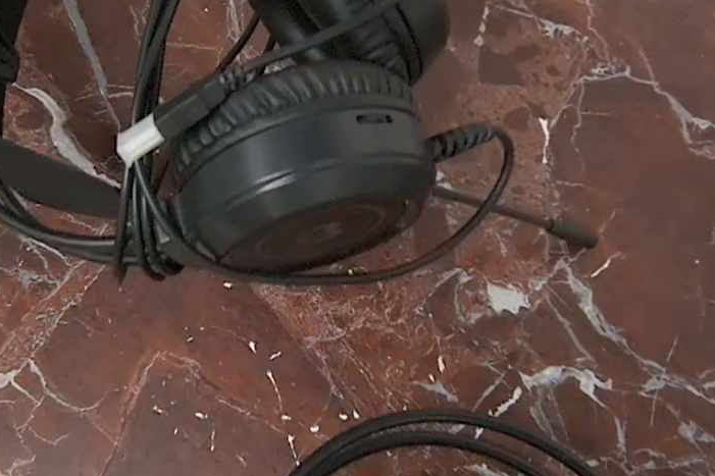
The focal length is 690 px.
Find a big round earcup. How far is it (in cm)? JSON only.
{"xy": [303, 172], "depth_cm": 21.6}
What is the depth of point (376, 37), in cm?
24.3
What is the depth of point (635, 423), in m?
0.324
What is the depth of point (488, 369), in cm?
33.6
